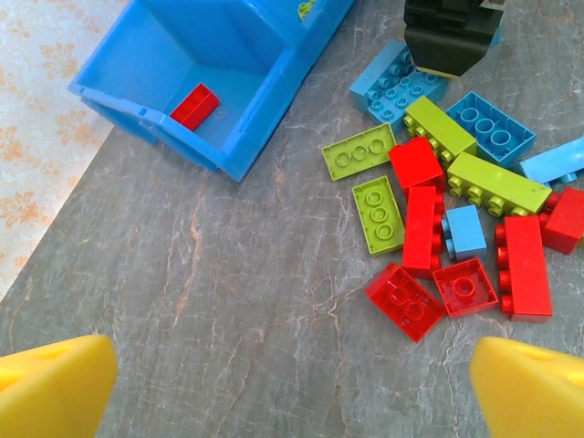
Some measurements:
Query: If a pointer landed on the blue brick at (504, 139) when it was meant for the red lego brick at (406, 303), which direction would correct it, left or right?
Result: left
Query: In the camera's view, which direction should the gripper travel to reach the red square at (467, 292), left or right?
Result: right
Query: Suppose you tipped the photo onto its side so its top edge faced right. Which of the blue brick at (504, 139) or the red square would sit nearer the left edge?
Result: the red square
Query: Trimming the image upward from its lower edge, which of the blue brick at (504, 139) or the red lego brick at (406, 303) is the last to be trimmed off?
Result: the blue brick
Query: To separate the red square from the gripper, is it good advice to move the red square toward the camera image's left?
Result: no
